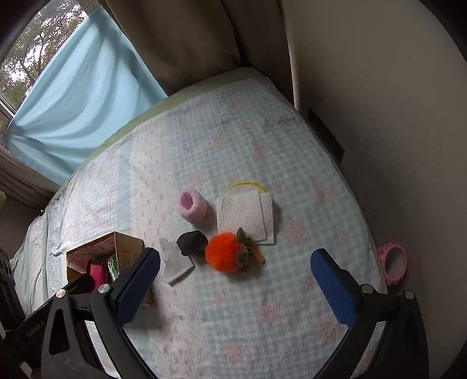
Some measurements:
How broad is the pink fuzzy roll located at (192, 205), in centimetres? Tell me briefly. Close to 7.3 cm.
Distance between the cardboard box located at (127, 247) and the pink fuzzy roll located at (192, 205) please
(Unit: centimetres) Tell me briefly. 19.0 cm
